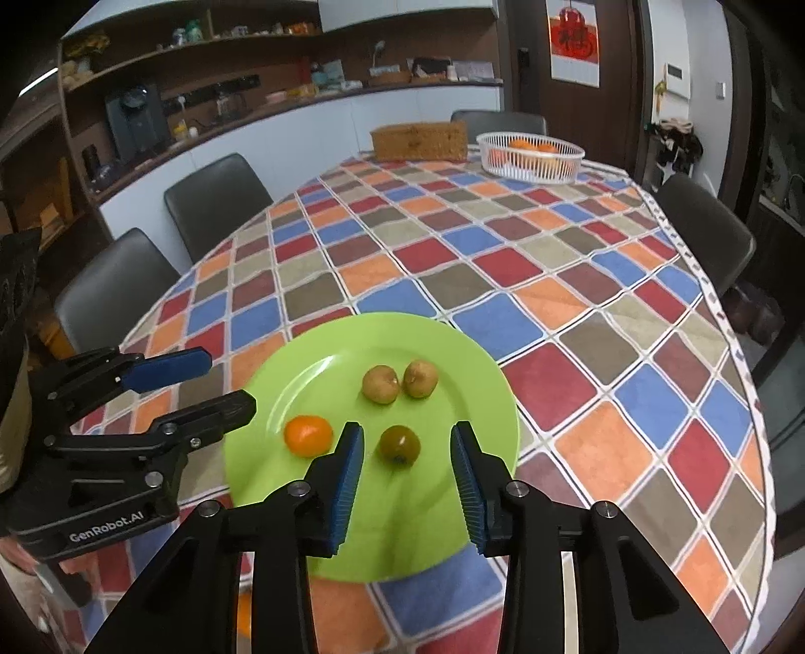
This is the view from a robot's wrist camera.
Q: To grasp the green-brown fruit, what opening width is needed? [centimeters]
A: 3 centimeters
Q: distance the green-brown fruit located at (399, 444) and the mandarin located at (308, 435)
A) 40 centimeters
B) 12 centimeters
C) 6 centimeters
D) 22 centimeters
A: C
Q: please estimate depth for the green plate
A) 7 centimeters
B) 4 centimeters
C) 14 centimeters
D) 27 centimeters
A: D
